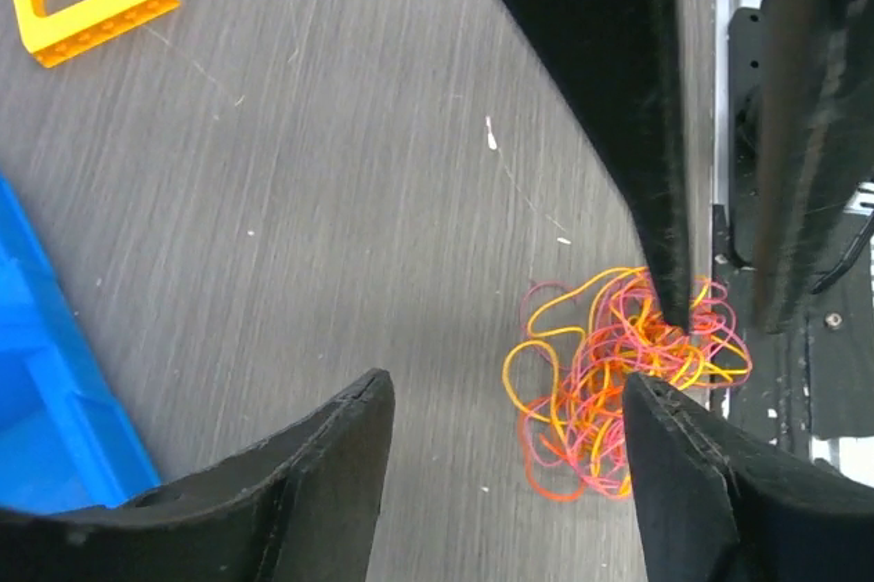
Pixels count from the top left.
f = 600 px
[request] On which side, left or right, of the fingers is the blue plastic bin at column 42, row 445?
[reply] For alignment with the blue plastic bin at column 42, row 445, the direction of travel is left.
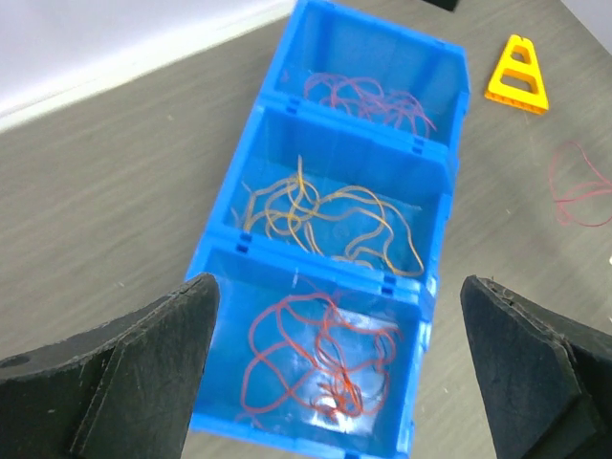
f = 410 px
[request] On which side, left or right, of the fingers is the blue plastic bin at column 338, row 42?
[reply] For alignment with the blue plastic bin at column 338, row 42, the direction of travel is left.
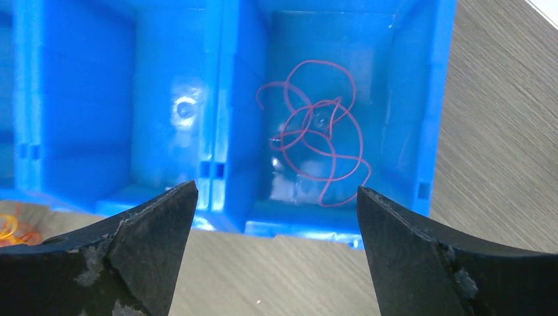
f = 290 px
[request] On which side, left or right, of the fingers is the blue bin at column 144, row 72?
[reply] For alignment with the blue bin at column 144, row 72, the direction of travel is left.
